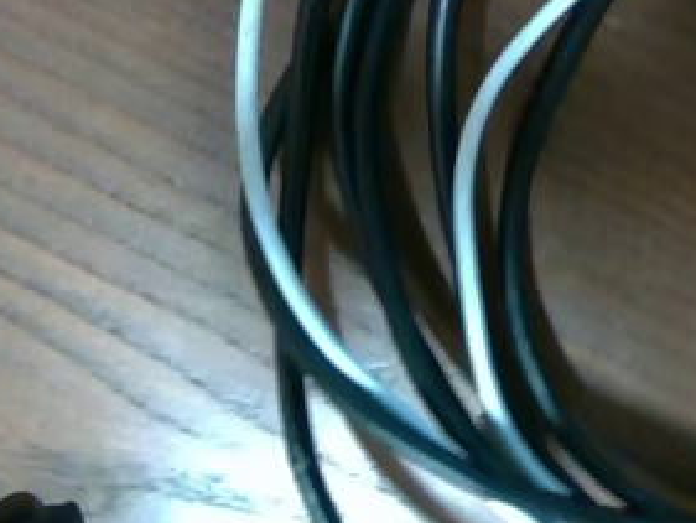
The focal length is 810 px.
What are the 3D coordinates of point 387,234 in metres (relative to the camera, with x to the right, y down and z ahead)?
(0.007, -0.005, 0.138)

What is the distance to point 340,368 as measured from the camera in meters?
0.137

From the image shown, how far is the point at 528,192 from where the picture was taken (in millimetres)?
135

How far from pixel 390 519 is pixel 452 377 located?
3.0 cm

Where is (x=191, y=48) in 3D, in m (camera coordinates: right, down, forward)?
(-0.027, -0.037, 0.141)

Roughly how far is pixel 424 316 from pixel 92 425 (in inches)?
2.60

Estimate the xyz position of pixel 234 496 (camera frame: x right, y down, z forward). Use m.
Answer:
(-0.021, 0.044, 0.154)

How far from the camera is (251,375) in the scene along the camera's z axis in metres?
0.150

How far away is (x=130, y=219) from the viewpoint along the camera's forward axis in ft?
0.484

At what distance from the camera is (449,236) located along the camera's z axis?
5.37 inches

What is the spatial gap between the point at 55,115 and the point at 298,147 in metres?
0.045

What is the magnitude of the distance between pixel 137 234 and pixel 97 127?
0.020m

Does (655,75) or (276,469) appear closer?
(655,75)

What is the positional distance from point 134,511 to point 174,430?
19 millimetres

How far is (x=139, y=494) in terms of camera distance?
0.157 m

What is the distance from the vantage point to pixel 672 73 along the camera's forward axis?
13.1 cm

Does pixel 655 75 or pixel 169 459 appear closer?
pixel 655 75

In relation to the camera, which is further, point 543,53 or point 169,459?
point 169,459

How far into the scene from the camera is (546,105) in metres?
0.132

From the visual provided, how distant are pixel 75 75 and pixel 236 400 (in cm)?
6.4

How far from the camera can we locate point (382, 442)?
140 mm
